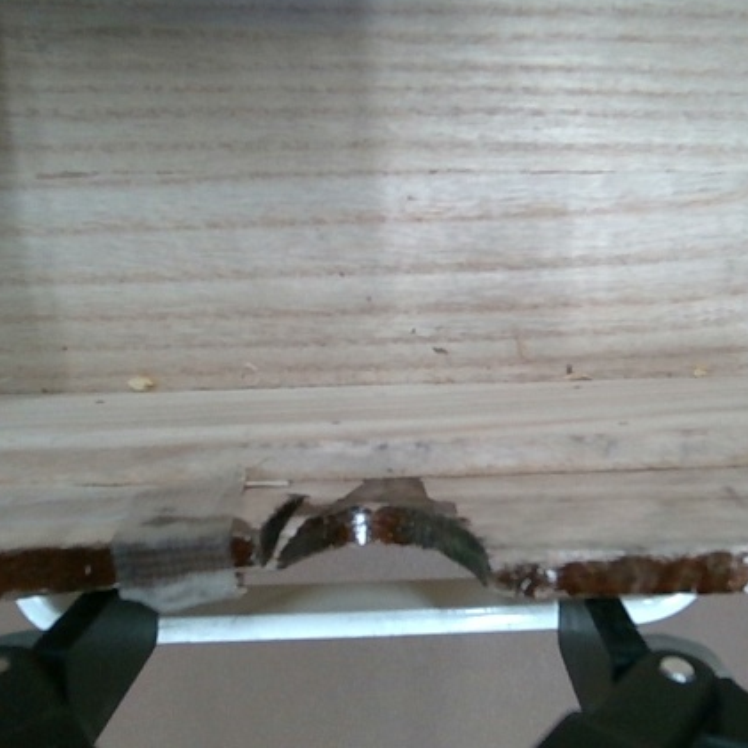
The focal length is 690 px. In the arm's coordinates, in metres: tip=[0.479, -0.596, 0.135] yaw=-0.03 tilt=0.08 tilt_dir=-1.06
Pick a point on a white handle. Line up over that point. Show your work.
White handle: pixel (359, 610)
Where the gripper would land: (360, 495)
Error right in the picture ≈ 0.000 m
Error up in the picture ≈ -0.016 m
Picture right, in the arm's axes = (cos(yaw), sin(yaw)) = (cos(-0.03), sin(-0.03)) = (1.000, -0.030)
Picture up, in the arm's axes = (-sin(yaw), cos(yaw)) = (0.030, 1.000)
Move = error right · picture right + error up · picture up = 0.000 · (1.000, -0.030) + (-0.016) · (0.030, 1.000) = (0.000, -0.016) m
Goal = tip + move = (0.479, -0.596) + (0.000, -0.016) = (0.479, -0.612) m
Distance to move = √(0.000² + (-0.016)²) = 0.016 m
Lined up before the move (within 0.02 m)? 0.016 < 0.02, so yes
